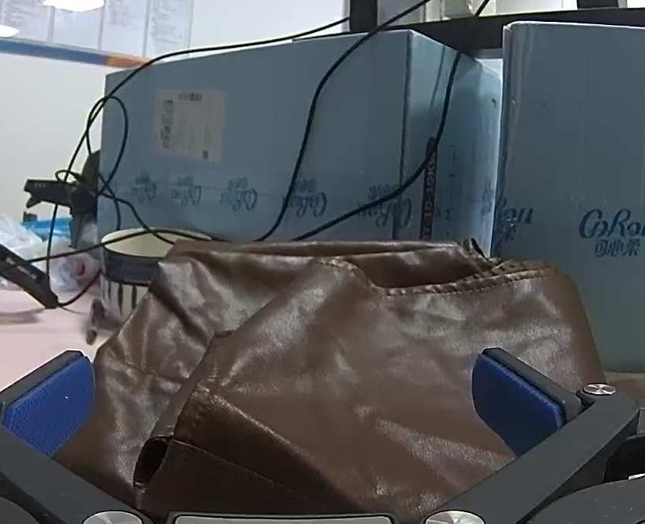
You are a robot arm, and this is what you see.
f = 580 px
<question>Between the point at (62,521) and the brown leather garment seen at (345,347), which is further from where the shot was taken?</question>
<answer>The brown leather garment seen at (345,347).</answer>
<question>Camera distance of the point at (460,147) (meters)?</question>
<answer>0.473 meters.</answer>
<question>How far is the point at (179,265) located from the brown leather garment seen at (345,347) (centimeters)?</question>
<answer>13.2 centimeters.</answer>
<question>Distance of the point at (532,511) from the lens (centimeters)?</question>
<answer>6.8 centimeters.</answer>
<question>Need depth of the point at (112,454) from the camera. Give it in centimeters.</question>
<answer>24.0 centimeters.</answer>
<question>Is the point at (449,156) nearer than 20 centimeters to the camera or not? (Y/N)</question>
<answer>N.</answer>
